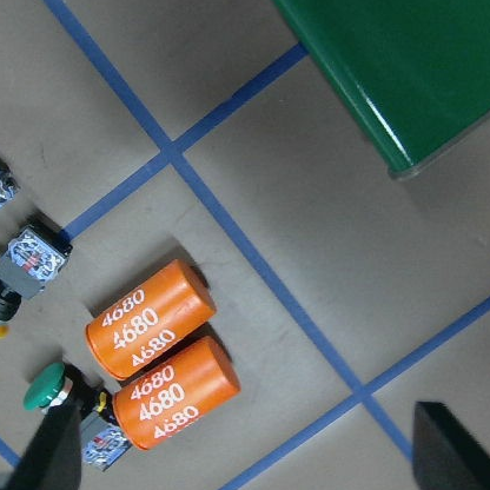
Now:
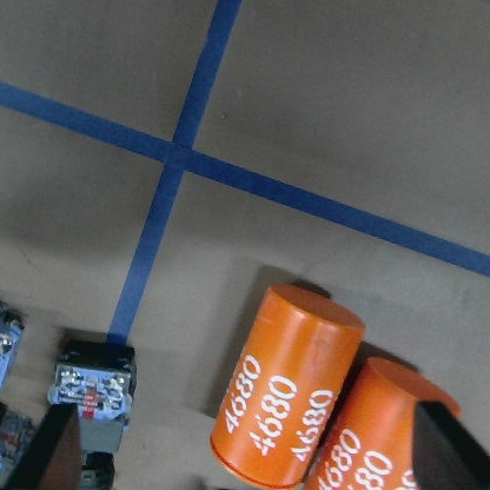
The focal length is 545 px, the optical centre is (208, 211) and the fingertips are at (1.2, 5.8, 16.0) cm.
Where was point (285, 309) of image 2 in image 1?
[178, 275]
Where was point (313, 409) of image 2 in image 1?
[159, 339]
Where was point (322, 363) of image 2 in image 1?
[180, 316]
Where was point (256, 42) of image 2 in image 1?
[256, 117]
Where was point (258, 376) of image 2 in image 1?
[139, 303]
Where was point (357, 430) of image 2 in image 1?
[176, 369]
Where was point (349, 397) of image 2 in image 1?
[181, 350]
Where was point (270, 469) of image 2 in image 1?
[113, 359]
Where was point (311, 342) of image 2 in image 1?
[181, 301]
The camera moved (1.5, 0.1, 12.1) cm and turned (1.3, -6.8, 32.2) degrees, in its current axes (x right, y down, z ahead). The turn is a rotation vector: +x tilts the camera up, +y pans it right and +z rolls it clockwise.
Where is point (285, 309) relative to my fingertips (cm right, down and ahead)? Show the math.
In image 1: (178, 275)
Lens distortion: small
With the camera's turn undone = (178, 275) rotated by (-1.3, 6.8, -32.2) degrees = (282, 276)
Shift in y = 276 - 309 = -33 px
Pixels from centre = 276 - 211 = 65 px
Depth = (focal length * move down - pixels from centre * move ahead) / shift = (545 * 0.1 - 65 * 12.1) / (-33) = (54.5 - 786.5) / (-33) = -732 / (-33) = 22.2 cm
Right of the camera = (x - centre x) * depth / focal length = (285 - 208) * 22.2 / 545 = 3.1 cm
Down from the camera = (y - centre y) * depth / focal length = (309 - 211) * 22.2 / 545 = 4.0 cm
Offset = (right, down, depth) - fingertips = (3.1, 4.0, 22.2) - (1.2, 5.8, 16.0) = (1.9, -1.8, 6.2) cm
Between the fingers? no
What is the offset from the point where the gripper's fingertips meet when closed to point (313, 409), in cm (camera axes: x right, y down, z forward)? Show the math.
In image 1: (159, 339)
Lens distortion: small
With the camera's turn undone = (159, 339) rotated by (-1.3, 6.8, -32.2) degrees = (300, 341)
Shift in y = 341 - 409 = -68 px
Pixels from centre = 341 - 211 = 130 px
Depth = (focal length * move down - pixels from centre * move ahead) / shift = (545 * 0.1 - 130 * 12.1) / (-68) = (54.5 - 1573) / (-68) = -1518.5 / (-68) = 22.3 cm
Right of the camera = (x - centre x) * depth / focal length = (313 - 208) * 22.3 / 545 = 4.3 cm
Down from the camera = (y - centre y) * depth / focal length = (409 - 211) * 22.3 / 545 = 8.1 cm
Offset = (right, down, depth) - fingertips = (4.3, 8.1, 22.3) - (1.2, 5.8, 16.0) = (3.1, 2.3, 6.3) cm
Between the fingers? no
